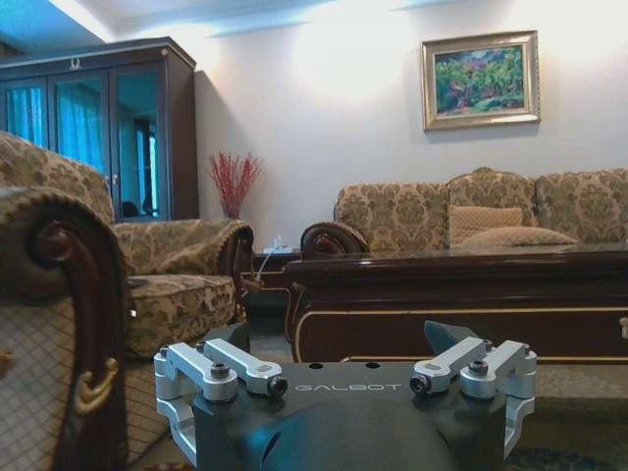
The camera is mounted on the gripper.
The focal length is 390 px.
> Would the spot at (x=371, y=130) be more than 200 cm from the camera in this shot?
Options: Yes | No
Yes
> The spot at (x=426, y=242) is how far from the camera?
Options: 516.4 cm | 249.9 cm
249.9 cm
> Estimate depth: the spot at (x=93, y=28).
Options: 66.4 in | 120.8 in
120.8 in
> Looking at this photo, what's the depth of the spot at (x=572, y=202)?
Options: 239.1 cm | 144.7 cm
239.1 cm
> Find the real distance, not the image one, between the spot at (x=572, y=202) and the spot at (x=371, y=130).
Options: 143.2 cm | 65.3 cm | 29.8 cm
143.2 cm
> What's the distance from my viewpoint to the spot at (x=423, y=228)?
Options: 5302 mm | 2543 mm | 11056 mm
2543 mm
